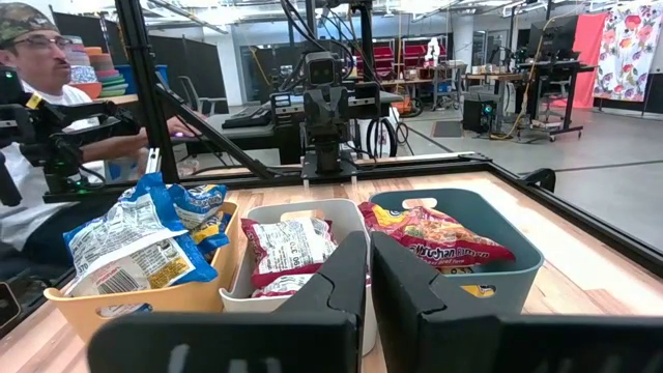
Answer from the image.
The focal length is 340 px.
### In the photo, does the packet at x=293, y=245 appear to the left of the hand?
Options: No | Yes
Yes

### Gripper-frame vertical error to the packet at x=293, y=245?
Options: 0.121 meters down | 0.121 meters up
0.121 meters down

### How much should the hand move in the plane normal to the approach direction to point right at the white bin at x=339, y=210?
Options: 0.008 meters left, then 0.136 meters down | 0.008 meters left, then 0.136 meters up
0.008 meters left, then 0.136 meters down

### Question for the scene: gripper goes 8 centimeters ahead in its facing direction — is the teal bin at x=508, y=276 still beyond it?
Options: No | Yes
Yes

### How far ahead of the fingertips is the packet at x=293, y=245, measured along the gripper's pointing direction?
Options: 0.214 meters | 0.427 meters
0.214 meters

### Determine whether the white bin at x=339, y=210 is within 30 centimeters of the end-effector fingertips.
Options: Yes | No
No

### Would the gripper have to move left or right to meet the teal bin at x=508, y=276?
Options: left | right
right

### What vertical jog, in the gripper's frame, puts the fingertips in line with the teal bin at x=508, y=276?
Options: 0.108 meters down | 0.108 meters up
0.108 meters down

